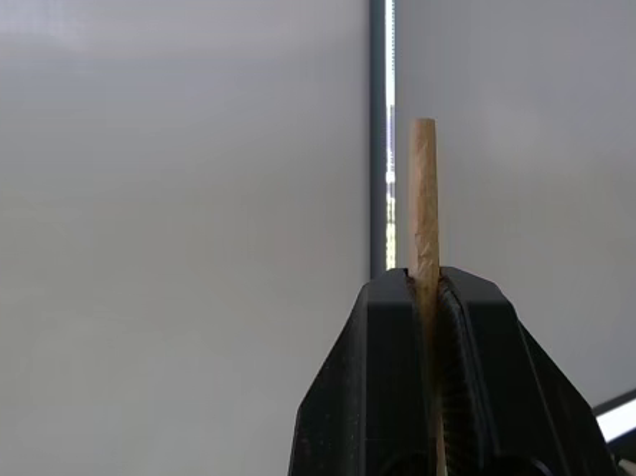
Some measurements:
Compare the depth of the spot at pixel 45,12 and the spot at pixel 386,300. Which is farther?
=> The spot at pixel 45,12 is further away.
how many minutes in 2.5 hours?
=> 150 minutes
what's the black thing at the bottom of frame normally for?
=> It's a gripper, used for grabbing and holding objects.
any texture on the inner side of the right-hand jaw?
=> Yes, it has a row of fine ridges along it.
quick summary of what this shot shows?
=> A black gripper holds a thin tan stick upright against plain grey surfaces, with a narrow bright strip behind it.
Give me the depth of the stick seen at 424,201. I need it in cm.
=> 9.4 cm, roughly.
